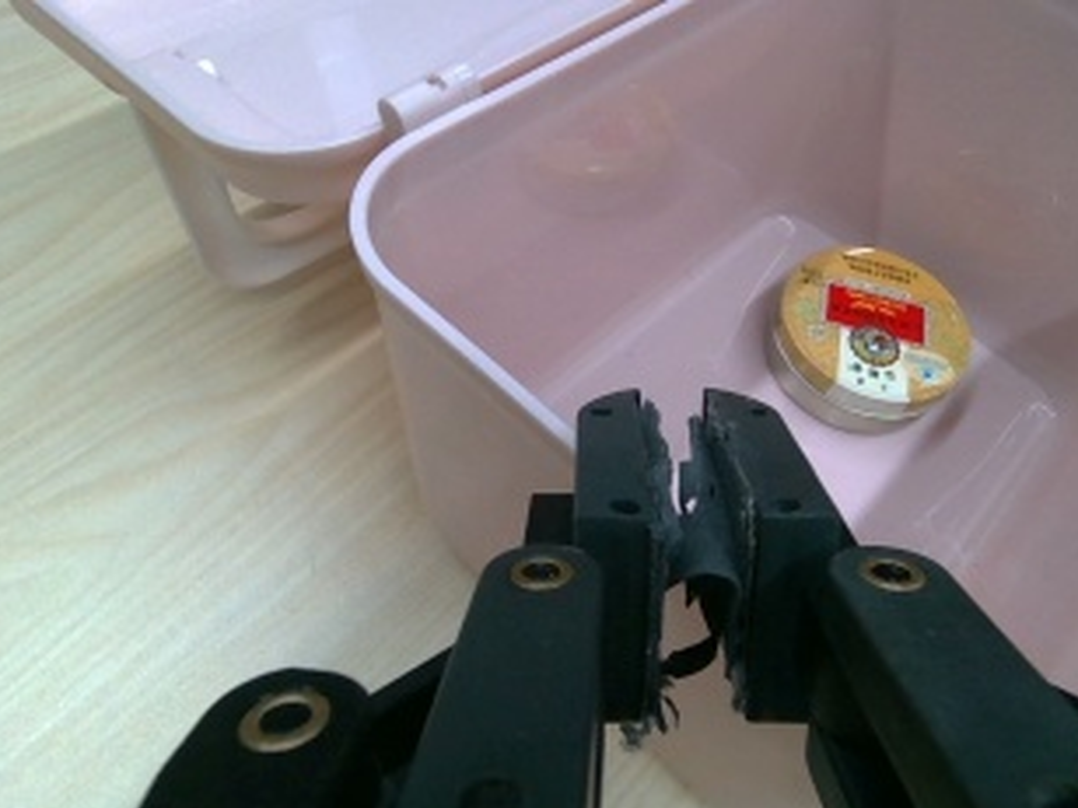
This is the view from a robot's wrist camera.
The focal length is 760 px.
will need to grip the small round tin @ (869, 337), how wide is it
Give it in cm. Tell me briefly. In reality, the small round tin @ (869, 337) is 6.7 cm wide.
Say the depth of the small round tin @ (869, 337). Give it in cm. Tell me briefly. The small round tin @ (869, 337) sits 26.7 cm from the camera.
